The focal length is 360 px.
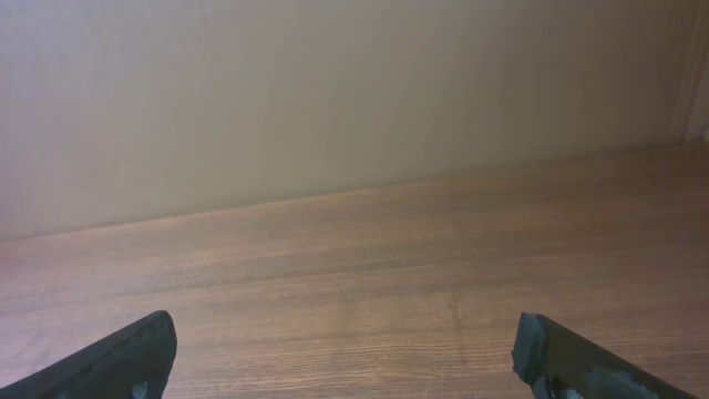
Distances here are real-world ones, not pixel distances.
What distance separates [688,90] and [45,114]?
104.6 centimetres

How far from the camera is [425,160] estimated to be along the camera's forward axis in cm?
62.0

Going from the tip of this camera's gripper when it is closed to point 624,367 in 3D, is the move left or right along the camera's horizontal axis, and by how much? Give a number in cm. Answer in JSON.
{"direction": "right", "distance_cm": 5.0}

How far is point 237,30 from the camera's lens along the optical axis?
53.9 centimetres

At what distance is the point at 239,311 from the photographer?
15.59 inches

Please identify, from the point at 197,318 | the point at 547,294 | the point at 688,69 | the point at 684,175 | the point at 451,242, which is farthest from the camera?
the point at 688,69

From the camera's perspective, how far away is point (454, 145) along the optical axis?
0.606 metres

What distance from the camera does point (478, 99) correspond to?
1.872 feet

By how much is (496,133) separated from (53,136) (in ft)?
2.518

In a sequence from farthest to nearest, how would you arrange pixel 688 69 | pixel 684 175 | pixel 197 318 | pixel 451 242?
pixel 688 69 > pixel 684 175 > pixel 451 242 > pixel 197 318

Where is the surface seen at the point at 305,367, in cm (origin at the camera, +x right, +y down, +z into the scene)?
(-4.0, 14.8, 31.4)

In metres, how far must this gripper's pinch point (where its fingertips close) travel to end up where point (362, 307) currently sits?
0.285

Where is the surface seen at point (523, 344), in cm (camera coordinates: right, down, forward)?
(4.5, 3.8, 9.3)

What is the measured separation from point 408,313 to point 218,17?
1.615 ft

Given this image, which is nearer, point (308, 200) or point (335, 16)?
point (335, 16)

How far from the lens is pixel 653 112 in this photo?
22.29 inches

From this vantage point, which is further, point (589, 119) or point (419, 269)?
point (589, 119)

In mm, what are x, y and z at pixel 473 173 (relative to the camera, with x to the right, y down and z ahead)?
(209, -43, 612)

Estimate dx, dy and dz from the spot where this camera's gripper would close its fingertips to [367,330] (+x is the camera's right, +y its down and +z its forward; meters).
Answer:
(0.016, 0.090, 0.245)

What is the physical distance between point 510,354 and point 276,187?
474 millimetres

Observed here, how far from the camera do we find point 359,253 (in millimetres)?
458

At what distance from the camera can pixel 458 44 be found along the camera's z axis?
536mm

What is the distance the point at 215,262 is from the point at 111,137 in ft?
1.073

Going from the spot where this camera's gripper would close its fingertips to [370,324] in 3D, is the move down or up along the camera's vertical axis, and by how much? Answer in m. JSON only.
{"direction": "down", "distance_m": 0.086}

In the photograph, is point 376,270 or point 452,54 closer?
point 376,270

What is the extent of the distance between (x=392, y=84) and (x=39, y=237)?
2.426ft

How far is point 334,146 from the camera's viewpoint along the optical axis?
0.616 m
